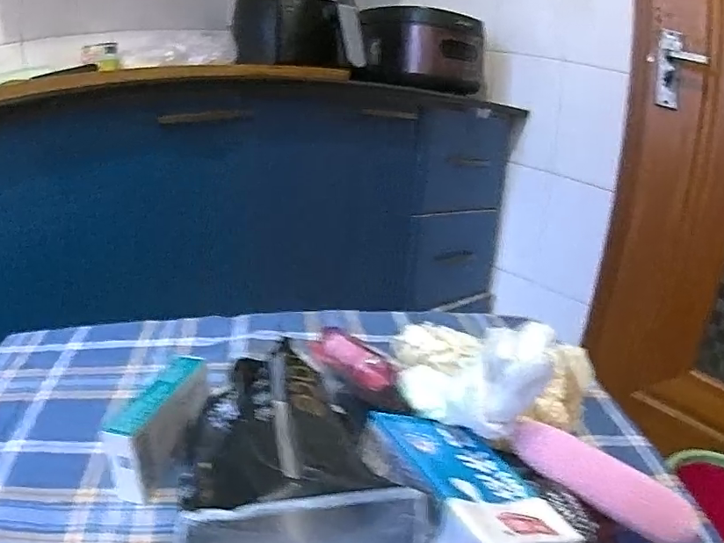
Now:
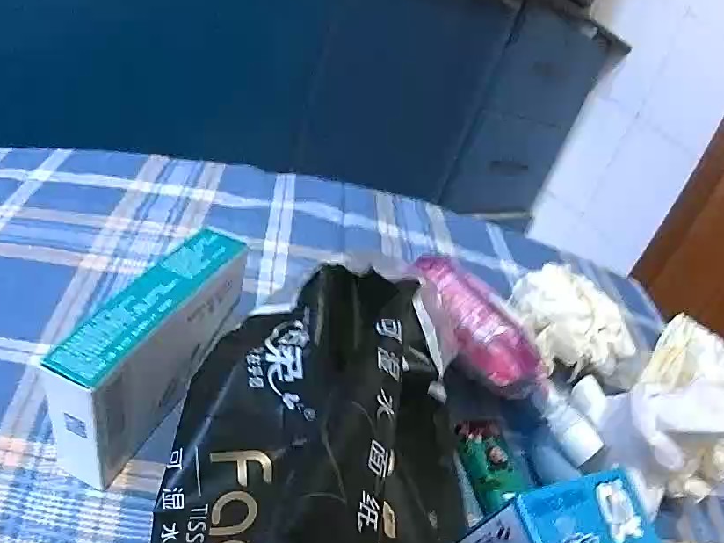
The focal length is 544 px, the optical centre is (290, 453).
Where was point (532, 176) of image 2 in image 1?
[479, 259]
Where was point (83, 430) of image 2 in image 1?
[128, 463]
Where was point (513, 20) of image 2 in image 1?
[414, 129]
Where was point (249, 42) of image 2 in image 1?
[203, 215]
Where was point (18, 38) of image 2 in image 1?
[29, 243]
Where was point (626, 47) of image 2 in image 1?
[524, 112]
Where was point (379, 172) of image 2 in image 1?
[338, 294]
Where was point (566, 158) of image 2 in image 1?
[504, 232]
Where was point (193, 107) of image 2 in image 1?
[173, 276]
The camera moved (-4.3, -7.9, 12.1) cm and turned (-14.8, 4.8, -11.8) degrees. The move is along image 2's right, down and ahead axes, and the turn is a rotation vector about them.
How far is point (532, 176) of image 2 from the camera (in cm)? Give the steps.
Match in image 1: (479, 259)
Lens distortion: too large to triangulate
Estimated depth: about 101.5 cm
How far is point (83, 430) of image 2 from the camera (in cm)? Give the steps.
Match in image 1: (128, 463)
Lens distortion: too large to triangulate
Estimated depth: about 14.6 cm
